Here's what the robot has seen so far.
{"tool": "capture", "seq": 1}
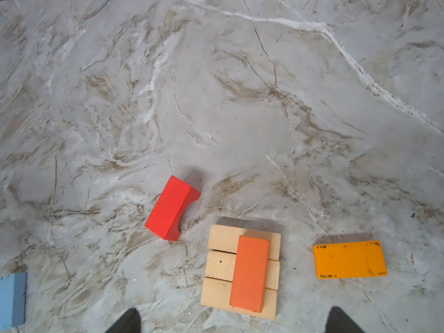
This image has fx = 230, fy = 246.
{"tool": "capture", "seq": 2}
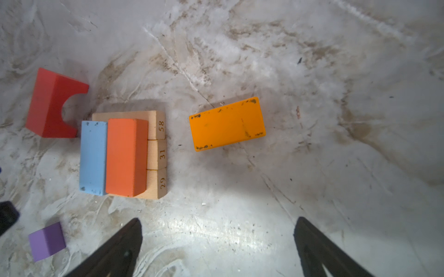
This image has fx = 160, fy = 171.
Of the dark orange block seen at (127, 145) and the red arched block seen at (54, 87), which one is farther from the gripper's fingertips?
The red arched block.

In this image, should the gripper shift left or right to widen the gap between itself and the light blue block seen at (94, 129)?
Right.

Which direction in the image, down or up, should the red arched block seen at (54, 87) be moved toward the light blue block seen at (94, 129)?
Down.

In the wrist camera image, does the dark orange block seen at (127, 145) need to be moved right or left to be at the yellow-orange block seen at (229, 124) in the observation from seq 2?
Right.

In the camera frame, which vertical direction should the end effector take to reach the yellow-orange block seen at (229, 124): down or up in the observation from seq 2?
Up.

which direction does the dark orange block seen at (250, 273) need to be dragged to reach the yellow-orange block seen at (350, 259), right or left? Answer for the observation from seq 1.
Right.

